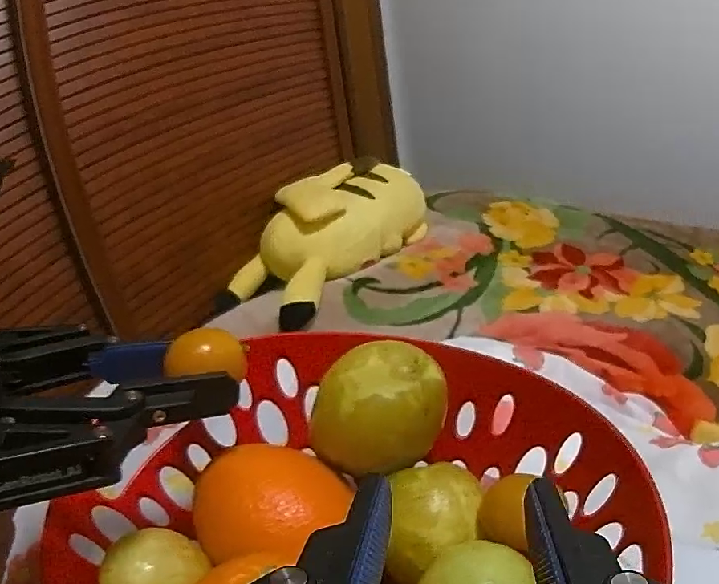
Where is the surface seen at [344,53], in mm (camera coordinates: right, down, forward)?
(-59, -590, 1126)

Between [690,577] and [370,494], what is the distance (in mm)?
197

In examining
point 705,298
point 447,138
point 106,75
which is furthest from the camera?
point 447,138

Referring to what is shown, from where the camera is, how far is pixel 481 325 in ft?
2.883

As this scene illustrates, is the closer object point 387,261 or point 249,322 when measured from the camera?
point 249,322

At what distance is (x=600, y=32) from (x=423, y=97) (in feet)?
2.774

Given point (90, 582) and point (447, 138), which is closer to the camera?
point (90, 582)

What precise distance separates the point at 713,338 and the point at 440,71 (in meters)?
1.690

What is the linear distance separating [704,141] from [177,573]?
1979 millimetres

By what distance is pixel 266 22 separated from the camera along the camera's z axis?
950 millimetres

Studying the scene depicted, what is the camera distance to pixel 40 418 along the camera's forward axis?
14.6 cm

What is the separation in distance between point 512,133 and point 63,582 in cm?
210.3

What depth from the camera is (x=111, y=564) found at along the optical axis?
0.158m

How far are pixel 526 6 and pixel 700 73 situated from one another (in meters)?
0.711

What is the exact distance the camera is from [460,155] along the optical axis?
2150 mm

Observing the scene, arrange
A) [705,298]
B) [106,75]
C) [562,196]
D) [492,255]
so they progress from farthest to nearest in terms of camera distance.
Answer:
[562,196], [492,255], [705,298], [106,75]

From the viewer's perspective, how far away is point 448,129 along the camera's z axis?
2119mm

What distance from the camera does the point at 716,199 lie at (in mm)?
1516

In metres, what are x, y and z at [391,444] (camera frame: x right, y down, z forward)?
(0.013, 0.063, 0.198)

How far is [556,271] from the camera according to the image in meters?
0.985

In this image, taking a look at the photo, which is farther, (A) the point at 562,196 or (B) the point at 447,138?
(B) the point at 447,138

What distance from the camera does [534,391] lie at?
20.3cm

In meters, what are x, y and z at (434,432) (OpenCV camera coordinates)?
(0.031, 0.060, 0.204)
